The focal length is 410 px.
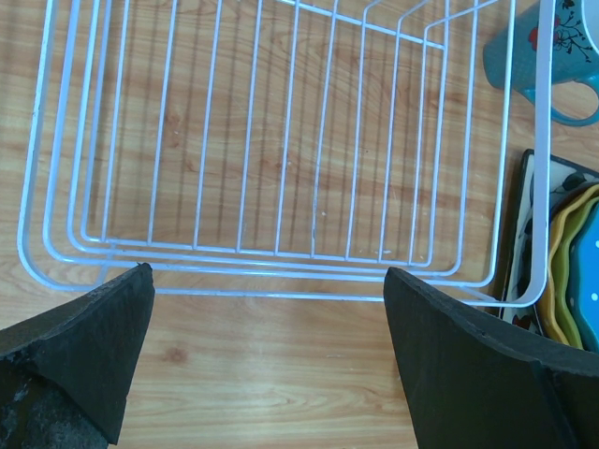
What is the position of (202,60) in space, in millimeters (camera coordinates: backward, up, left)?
(-306, 126, 74)

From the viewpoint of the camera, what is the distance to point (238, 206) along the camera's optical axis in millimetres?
314

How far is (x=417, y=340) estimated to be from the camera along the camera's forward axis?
11.9 cm

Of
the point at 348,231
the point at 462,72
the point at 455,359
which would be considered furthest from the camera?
the point at 462,72

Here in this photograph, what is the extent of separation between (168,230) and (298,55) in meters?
0.178

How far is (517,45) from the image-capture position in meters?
0.372

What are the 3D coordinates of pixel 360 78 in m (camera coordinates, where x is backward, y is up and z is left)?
(-0.358, 0.128, -0.053)

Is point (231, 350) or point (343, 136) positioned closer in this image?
point (231, 350)

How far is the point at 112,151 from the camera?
27.7 centimetres

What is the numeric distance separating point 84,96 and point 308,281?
210 mm

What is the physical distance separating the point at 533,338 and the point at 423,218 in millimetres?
300

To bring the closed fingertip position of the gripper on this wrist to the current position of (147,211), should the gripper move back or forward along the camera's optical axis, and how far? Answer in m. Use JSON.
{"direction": "forward", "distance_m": 0.139}

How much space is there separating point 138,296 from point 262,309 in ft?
0.646

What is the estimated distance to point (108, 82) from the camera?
0.914 feet

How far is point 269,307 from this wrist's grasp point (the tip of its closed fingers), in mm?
180

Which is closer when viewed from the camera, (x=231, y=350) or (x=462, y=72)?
(x=231, y=350)

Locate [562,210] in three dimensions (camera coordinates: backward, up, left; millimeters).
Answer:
(-393, 13, -245)

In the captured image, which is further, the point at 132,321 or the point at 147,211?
the point at 147,211

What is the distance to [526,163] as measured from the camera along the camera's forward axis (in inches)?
16.04

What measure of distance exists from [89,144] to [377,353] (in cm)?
28.7

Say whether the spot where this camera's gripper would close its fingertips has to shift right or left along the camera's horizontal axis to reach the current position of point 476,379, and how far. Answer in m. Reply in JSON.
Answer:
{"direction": "right", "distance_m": 0.049}

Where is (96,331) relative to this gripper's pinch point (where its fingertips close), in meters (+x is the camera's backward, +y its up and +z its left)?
(0.052, -0.008, 0.039)

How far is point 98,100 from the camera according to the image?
274 mm

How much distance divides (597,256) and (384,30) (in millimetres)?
280

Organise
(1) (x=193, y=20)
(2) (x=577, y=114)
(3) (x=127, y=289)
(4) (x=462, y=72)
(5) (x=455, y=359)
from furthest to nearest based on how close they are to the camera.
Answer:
(2) (x=577, y=114) → (4) (x=462, y=72) → (1) (x=193, y=20) → (3) (x=127, y=289) → (5) (x=455, y=359)

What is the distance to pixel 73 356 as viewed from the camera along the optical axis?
0.084 meters

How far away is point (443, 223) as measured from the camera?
0.391m
